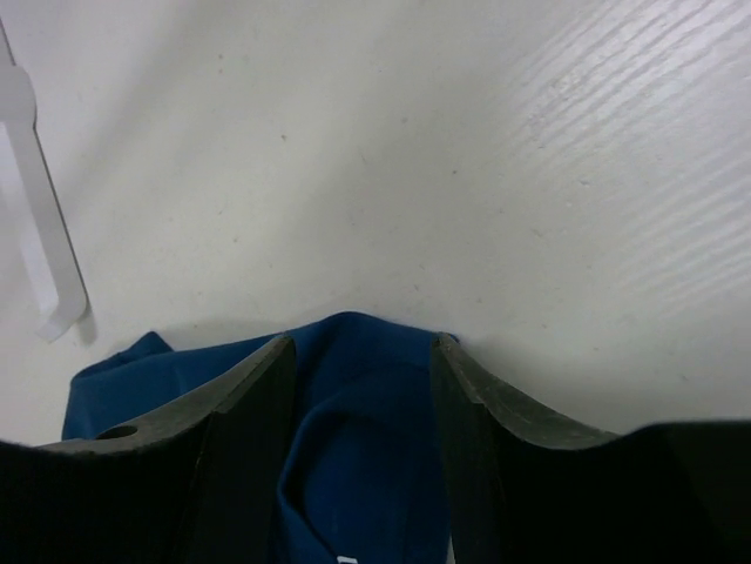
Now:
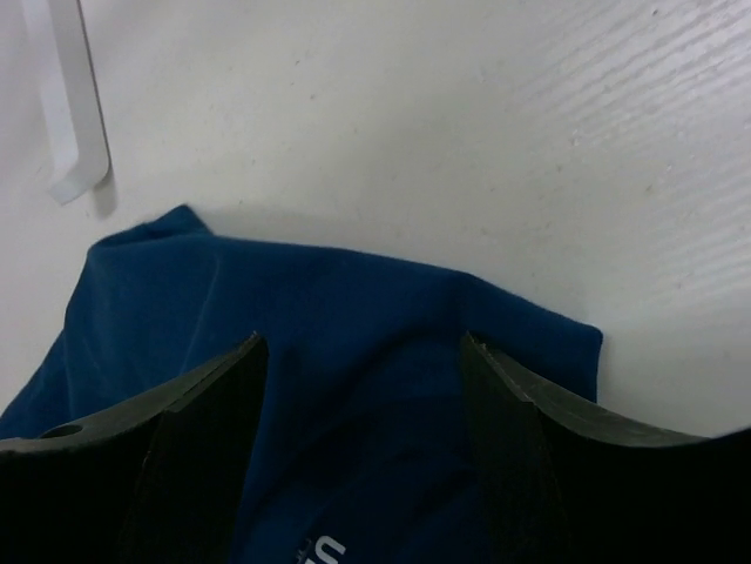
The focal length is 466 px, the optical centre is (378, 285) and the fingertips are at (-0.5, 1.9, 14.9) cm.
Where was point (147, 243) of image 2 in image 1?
[119, 368]
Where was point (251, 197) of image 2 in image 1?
[203, 322]
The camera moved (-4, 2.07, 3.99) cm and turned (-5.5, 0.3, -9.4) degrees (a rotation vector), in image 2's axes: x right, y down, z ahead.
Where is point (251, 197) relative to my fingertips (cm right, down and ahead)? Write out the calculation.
Match in image 1: (203, 322)
Lens distortion: small
Without the rotation = (203, 322) rotated by (5.5, -0.3, 9.4) degrees = (200, 248)
Shift in x = 200 − 251 = -51 px
Pixels from centre = 200 − 378 = -178 px
Depth = (focal length × move right − pixels from centre × move ahead) / shift = (466 × (-4) − (-178) × 3.99) / (-51) = (-1864 − (-710.22)) / (-51) = -1153.78 / (-51) = 22.6 cm
Right of the camera = (x − centre x) × depth / focal length = (251 − 378) × 22.6 / 466 = -6.2 cm
Down from the camera = (y − centre y) × depth / focal length = (197 − 285) × 22.6 / 466 = -4.3 cm
Offset = (right, down, depth) − fingertips = (-6.2, -4.3, 22.6) − (-0.5, 1.9, 14.9) = (-5.7, -6.2, 7.7) cm
Between the fingers? no
